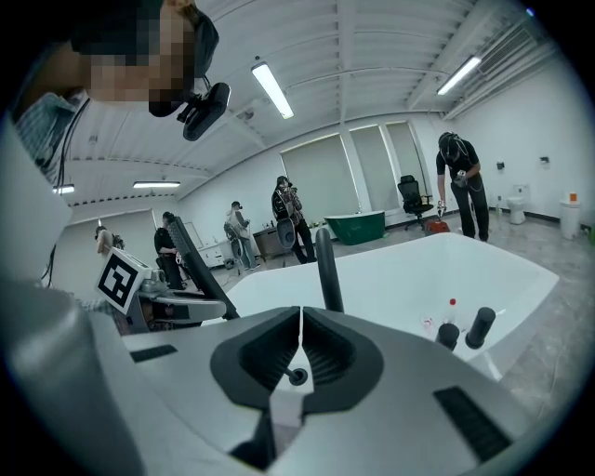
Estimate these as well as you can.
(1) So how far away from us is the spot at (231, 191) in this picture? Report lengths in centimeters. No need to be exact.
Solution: 358 cm from the camera.
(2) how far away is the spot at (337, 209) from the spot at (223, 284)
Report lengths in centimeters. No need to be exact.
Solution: 303 cm
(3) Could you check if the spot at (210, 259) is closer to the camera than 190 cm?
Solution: No.
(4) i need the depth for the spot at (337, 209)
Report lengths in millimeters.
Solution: Somewhere near 3317 mm.
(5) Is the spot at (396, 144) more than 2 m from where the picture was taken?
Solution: Yes.
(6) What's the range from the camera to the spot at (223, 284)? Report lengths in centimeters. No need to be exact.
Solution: It's about 251 cm away.
